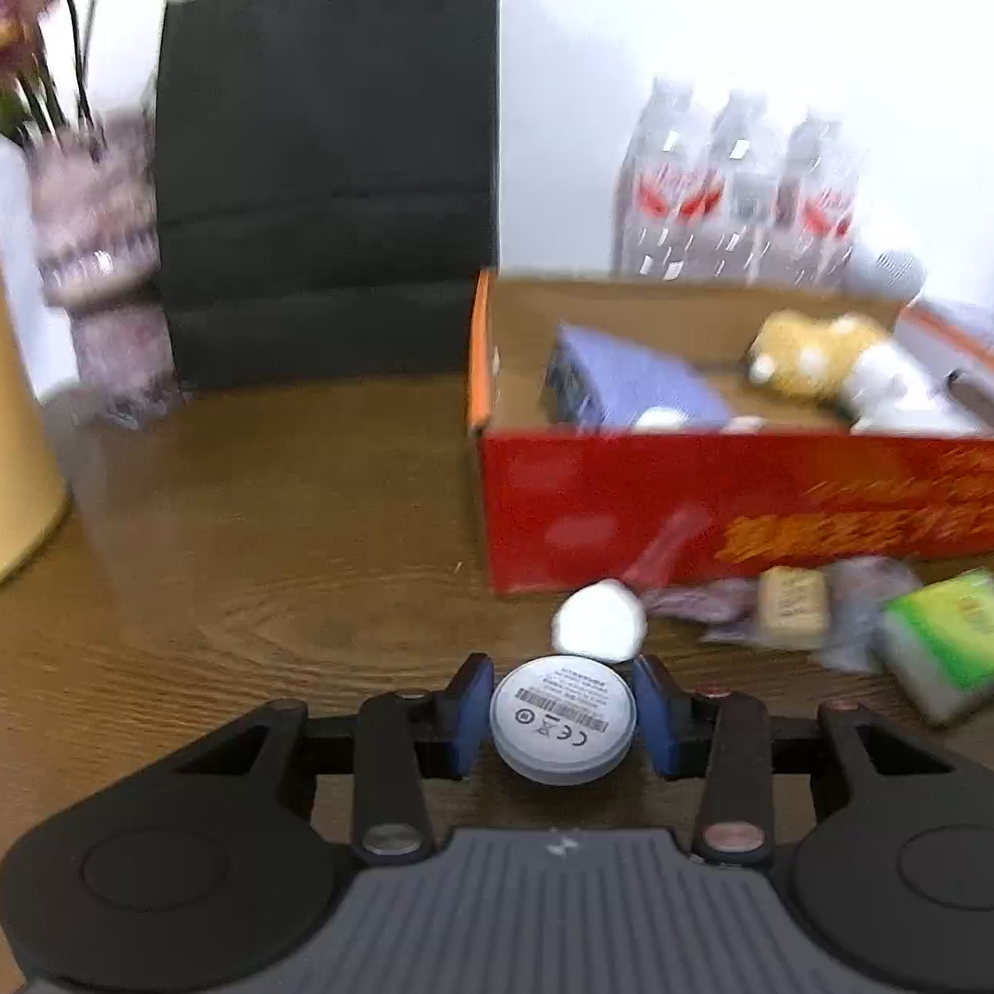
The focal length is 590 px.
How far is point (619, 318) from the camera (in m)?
0.382
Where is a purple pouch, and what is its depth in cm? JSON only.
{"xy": [633, 380], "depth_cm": 33.8}
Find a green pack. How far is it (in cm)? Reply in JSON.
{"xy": [960, 640], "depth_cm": 17.6}
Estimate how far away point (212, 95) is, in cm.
26.3
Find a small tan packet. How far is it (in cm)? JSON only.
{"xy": [791, 606], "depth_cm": 20.6}
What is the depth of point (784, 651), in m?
0.202
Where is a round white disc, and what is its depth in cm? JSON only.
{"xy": [559, 722], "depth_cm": 13.2}
